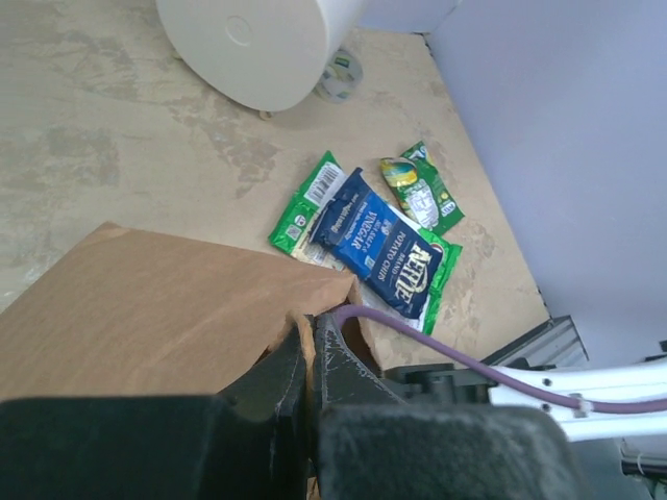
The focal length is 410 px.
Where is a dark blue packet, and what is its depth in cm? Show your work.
Position in the image: (357, 226)
Endpoints: (330, 200), (430, 283)
Apparent size = √((430 - 330)² + (283 - 200)²) = 130 px
Physical size ≈ 20.5 cm
Distance from the camera = focal length · physical size / apparent size = 410 · 20.5 / 130 = 64.7 cm
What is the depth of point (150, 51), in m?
0.579
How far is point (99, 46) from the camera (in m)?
0.542
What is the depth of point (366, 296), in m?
0.604
